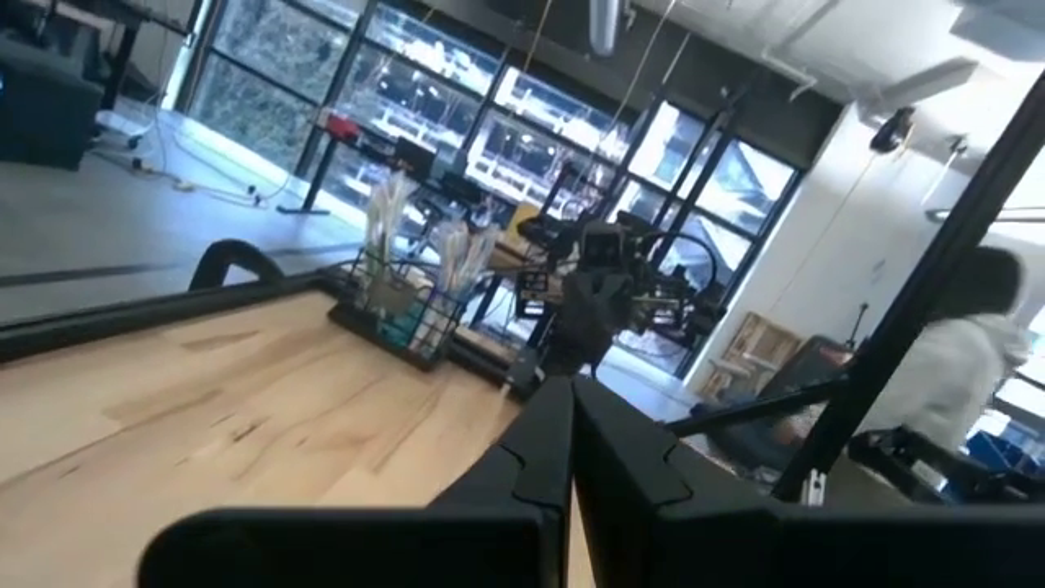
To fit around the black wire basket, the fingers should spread 151 mm.
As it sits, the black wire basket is 101 mm tall.
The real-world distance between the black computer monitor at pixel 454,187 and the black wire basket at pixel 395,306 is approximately 3985 mm.
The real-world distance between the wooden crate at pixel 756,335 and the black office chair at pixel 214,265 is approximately 4519 mm.
